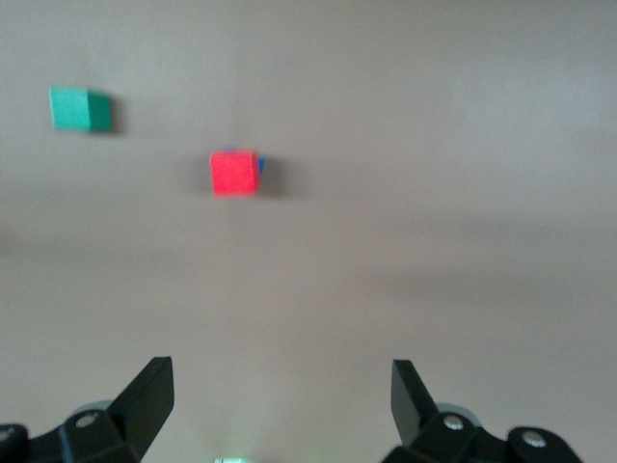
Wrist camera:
the red block depth estimate (centimetres):
44.7
lateral and vertical TCP move to the red block (centimetres; count right and down as positive):
[-7.8, -10.2]
